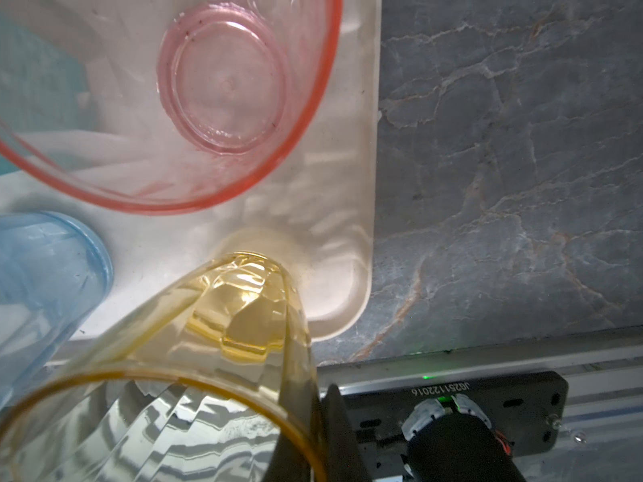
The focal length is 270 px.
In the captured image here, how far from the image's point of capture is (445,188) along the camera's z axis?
16.6cm

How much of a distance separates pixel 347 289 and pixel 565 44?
0.583ft

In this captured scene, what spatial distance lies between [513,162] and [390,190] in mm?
78

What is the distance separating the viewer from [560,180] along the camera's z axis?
173 mm

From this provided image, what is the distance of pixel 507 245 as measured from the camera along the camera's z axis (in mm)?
182

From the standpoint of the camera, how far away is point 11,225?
11.9 cm

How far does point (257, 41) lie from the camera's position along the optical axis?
0.434 ft

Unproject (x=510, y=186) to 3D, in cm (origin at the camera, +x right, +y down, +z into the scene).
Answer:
(11.8, -3.2, 17.0)

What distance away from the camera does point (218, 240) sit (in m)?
0.157

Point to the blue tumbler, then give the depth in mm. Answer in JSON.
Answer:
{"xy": [25, 266], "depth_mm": 110}

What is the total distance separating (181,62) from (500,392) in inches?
11.02

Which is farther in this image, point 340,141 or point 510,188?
point 510,188

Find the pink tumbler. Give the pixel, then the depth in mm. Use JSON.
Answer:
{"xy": [226, 84], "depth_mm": 136}

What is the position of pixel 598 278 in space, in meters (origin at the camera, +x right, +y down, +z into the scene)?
(0.198, 0.025, 0.196)

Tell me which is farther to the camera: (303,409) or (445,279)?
(445,279)

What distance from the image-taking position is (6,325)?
9.2 cm

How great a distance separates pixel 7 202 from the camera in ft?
0.461

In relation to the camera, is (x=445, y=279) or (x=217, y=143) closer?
(x=217, y=143)

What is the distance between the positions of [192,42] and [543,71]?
0.618ft
